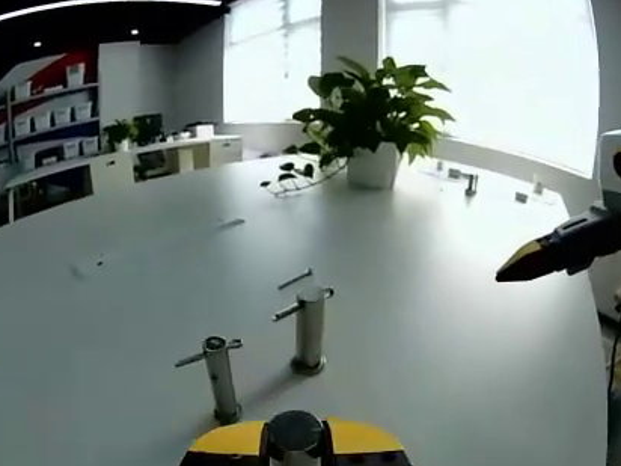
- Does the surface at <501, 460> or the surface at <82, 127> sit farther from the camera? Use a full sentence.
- Of the two, the surface at <501, 460> and the surface at <82, 127>, the farther is the surface at <82, 127>.
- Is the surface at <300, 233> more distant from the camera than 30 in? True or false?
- false
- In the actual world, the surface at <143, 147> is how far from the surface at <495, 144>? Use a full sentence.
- The vector from the surface at <143, 147> to the surface at <495, 144> has a length of 126.1 in.
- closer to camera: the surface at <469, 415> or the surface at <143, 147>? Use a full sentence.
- Of the surface at <143, 147> and the surface at <469, 415>, the one nearer the lens is the surface at <469, 415>.
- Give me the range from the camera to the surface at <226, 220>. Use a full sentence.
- The range from the camera to the surface at <226, 220> is 21.6 in.
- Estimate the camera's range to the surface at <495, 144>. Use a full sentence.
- The surface at <495, 144> appears at a camera distance of 81.0 in.
